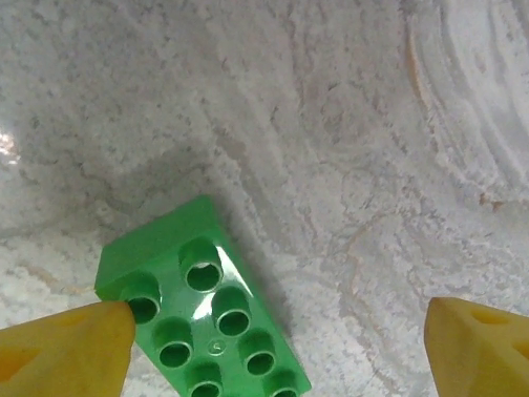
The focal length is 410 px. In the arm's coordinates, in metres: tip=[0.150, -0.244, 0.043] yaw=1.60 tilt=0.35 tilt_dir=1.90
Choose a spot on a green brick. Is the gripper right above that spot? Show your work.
Green brick: pixel (205, 315)
Spot straight below the gripper: (257, 287)
Gap right in the image ~ -0.013 m
Gap up in the image ~ -0.007 m
Image right, in the arm's axes = (cos(yaw), sin(yaw)) = (cos(1.60), sin(1.60)) = (-0.029, 1.000)
Image up, in the arm's axes = (-sin(yaw), cos(yaw)) = (-1.000, -0.029)
Move = gap right * image right + gap up * image up = -0.013 * (-0.029, 1.000) + (-0.007) * (-1.000, -0.029) = (0.007, -0.013) m
Goal = tip + move = (0.150, -0.244) + (0.007, -0.013) = (0.157, -0.257) m
Length of the move = sqrt(0.007**2 + (-0.013)**2) = 0.015 m
Lined up (within 0.02 m)? 0.015 < 0.02, so yes
